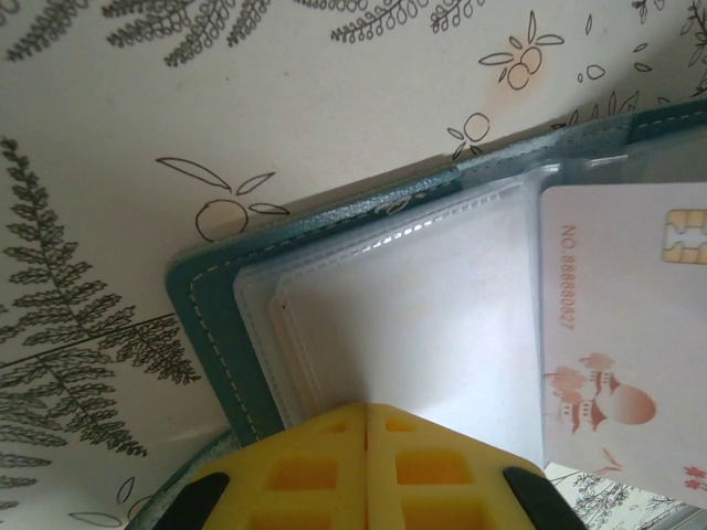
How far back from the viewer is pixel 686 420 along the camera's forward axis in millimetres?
90

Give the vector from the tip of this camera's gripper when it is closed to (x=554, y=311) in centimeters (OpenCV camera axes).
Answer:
(4.4, -2.4, 0.7)

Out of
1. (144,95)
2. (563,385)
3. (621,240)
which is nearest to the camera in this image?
(144,95)

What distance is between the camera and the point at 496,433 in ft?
0.371

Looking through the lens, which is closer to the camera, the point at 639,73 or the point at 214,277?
the point at 214,277

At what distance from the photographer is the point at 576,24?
85 mm

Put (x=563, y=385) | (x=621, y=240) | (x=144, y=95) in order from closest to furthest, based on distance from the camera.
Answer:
(x=144, y=95), (x=621, y=240), (x=563, y=385)

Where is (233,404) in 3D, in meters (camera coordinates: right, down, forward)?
(-0.025, 0.028, 0.088)

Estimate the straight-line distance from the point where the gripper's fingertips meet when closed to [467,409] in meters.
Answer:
0.028

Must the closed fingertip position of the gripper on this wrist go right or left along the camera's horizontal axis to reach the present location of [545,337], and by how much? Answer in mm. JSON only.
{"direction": "right", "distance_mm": 44}

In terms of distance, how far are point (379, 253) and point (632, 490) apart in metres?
0.182

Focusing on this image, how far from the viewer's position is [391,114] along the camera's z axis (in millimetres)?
78

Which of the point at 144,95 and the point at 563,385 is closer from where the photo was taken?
the point at 144,95

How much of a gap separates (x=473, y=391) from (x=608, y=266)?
0.041 meters

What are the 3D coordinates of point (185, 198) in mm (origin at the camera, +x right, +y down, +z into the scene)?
(-28, -11, 70)

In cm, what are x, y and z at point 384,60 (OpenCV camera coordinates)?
(0.5, -3.5, 7.4)

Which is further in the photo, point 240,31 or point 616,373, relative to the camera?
point 616,373

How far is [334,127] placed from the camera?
7.5 centimetres

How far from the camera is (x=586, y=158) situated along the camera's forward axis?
0.089 meters

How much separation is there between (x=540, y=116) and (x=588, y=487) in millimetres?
150

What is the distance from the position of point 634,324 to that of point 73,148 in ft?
0.346

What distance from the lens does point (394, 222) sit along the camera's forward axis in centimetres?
8.2

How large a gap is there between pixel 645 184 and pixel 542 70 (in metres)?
0.030

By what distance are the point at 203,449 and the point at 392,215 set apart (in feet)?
0.208

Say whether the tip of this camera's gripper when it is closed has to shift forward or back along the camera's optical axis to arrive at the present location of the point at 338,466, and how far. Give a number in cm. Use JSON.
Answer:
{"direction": "back", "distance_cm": 2.8}

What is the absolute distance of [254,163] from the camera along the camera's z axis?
0.237 feet

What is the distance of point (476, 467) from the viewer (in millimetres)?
64
